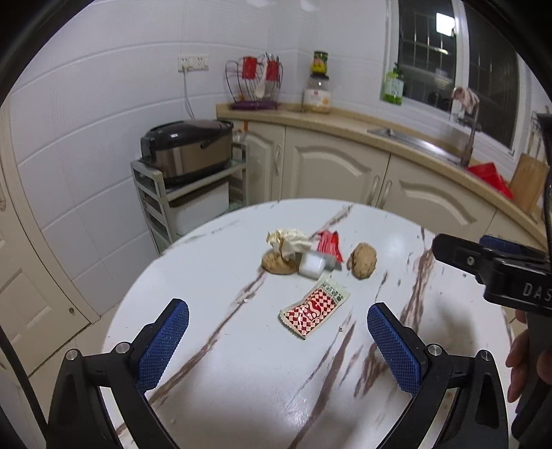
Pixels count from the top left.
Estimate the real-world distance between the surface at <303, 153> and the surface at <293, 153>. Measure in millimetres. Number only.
48

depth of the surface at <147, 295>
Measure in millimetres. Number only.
238

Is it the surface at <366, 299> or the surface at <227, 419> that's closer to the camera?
surface at <227, 419>

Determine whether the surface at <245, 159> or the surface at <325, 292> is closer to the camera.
surface at <325, 292>

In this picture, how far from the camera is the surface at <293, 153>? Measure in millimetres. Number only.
933

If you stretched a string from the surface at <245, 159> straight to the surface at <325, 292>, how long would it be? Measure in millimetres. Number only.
901

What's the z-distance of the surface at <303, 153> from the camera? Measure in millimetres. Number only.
906

